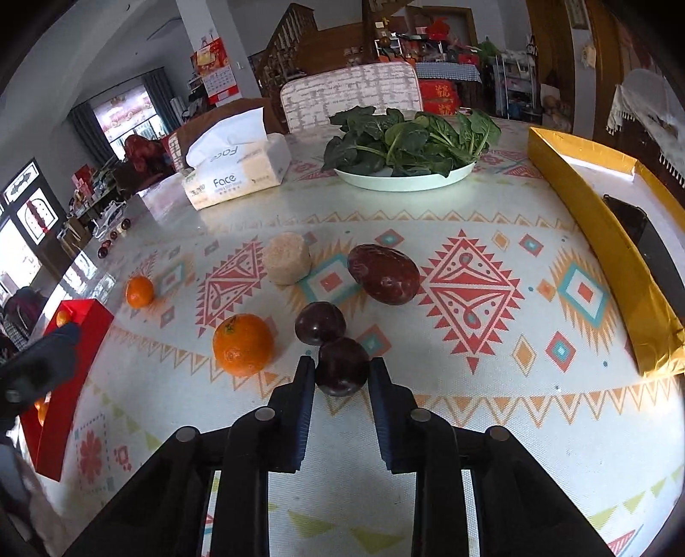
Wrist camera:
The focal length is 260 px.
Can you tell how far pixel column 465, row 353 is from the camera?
12.6 cm
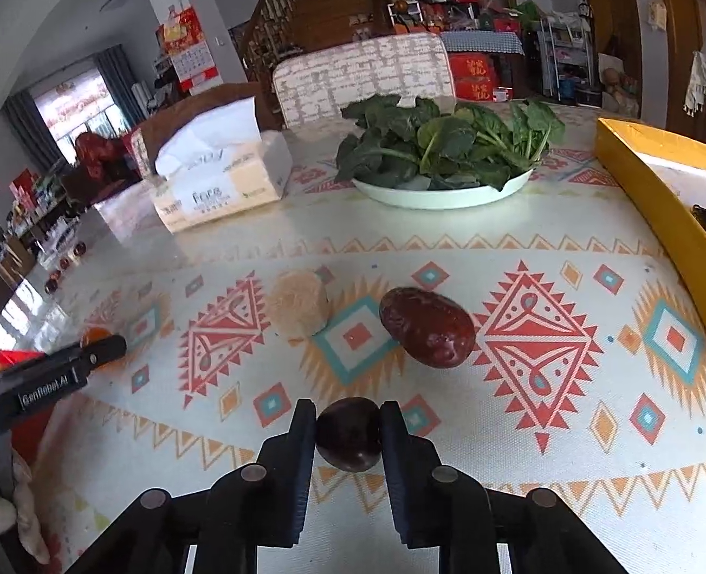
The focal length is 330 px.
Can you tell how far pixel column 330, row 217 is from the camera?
26.9 cm
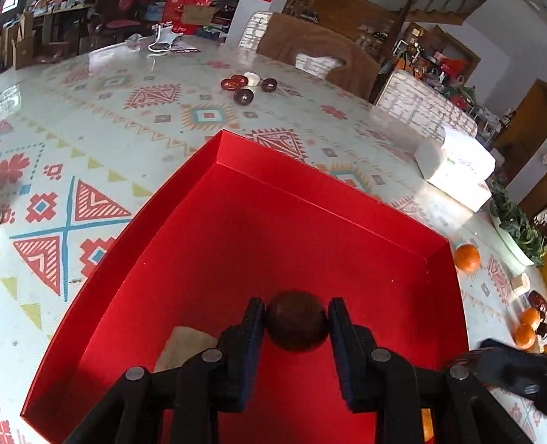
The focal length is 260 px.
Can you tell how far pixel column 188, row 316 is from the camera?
13.3 cm
